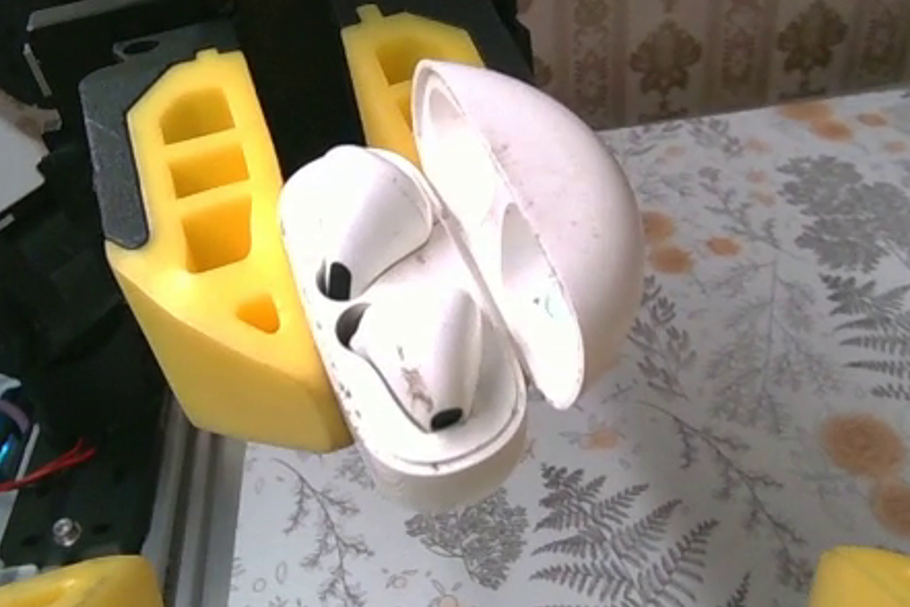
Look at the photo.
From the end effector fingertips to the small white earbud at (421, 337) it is 3.1 centimeters.
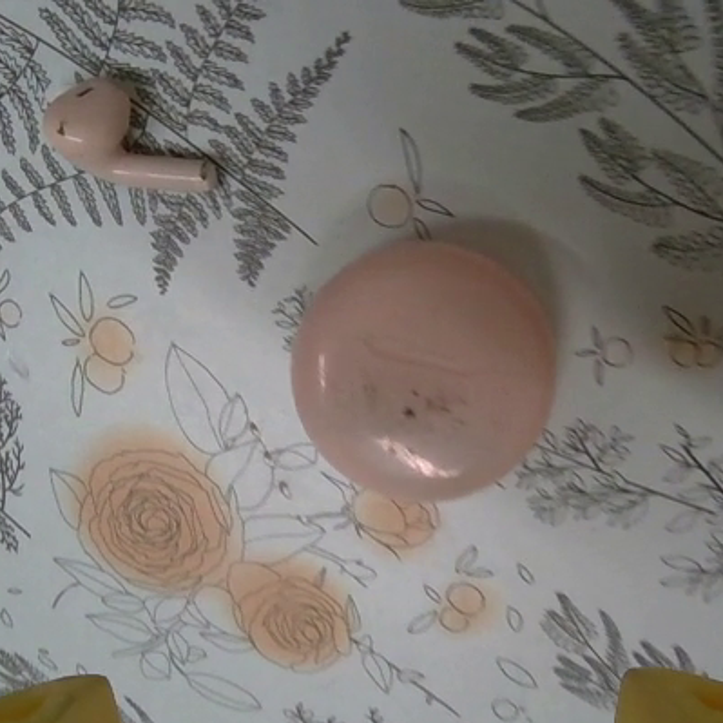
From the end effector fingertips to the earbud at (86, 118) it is 11.2 centimeters.
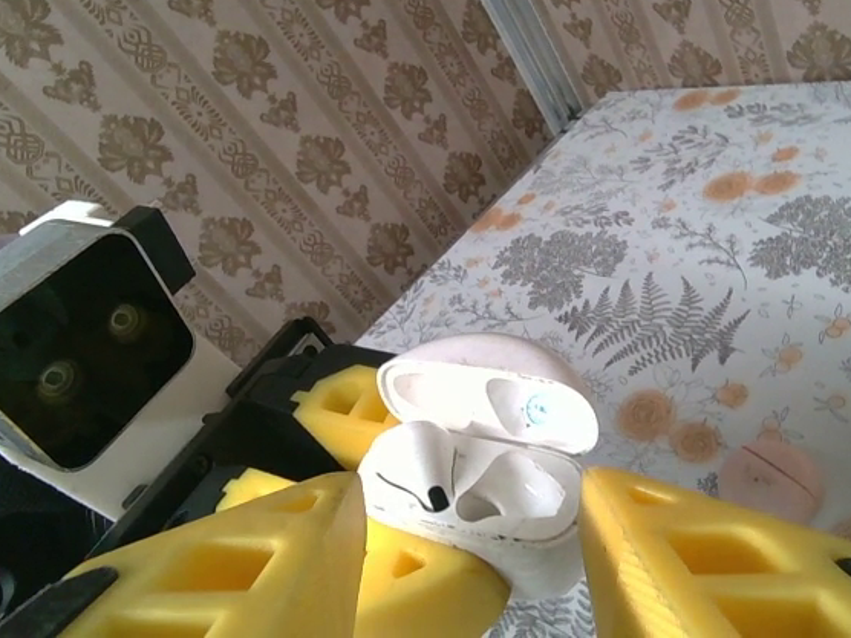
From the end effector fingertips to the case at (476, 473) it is 1.8 centimeters.
